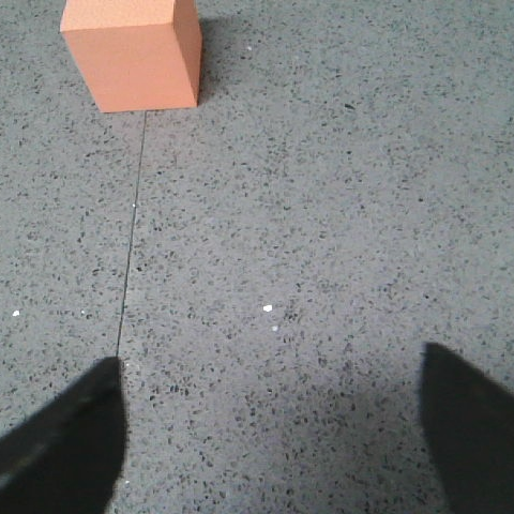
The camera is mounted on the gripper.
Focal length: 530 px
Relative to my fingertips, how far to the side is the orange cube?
Left: 2.9 inches
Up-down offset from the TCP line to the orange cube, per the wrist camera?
Up: 2.7 inches
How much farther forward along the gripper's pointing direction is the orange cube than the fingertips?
8.1 inches
